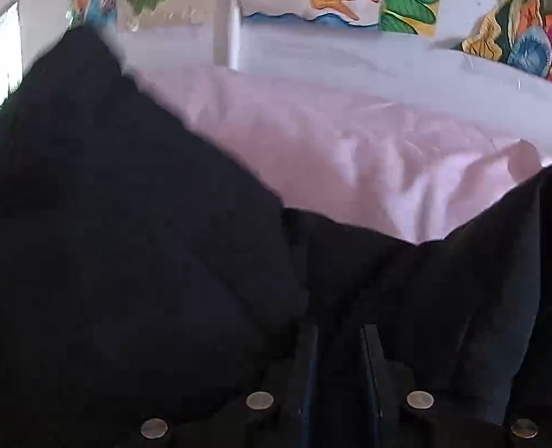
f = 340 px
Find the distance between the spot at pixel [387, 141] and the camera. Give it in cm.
26.2
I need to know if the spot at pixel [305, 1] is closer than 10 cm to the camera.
no
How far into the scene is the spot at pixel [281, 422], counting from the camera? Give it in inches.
2.6
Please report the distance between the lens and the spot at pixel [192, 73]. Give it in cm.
35.3
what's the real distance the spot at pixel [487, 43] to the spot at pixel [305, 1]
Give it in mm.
214
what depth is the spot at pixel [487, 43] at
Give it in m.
0.276
